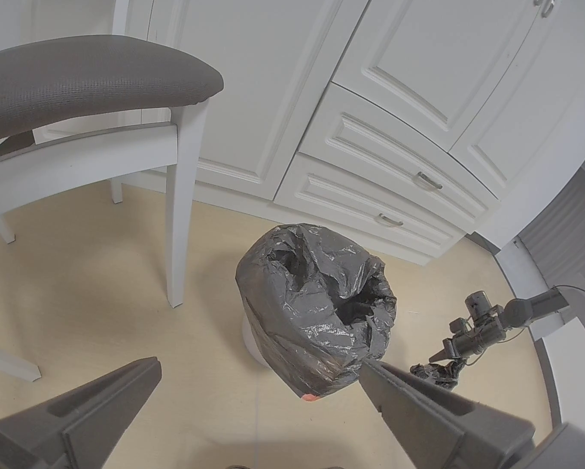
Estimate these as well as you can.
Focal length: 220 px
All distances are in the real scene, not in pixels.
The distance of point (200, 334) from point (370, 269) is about 357 millimeters.
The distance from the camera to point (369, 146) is 548 millimeters.
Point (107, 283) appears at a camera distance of 377 millimeters.
